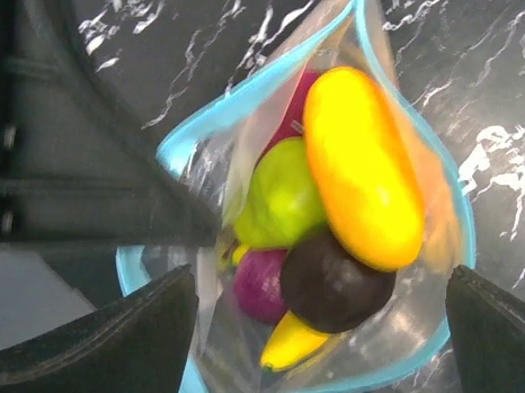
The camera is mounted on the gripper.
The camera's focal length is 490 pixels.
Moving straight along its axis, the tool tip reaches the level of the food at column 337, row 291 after 5 cm.
